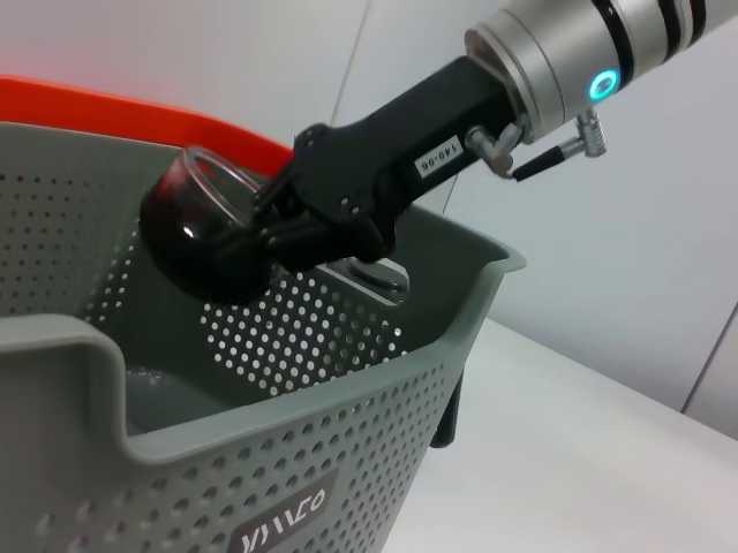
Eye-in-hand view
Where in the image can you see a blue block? I can't spot any blue block.
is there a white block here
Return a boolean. False
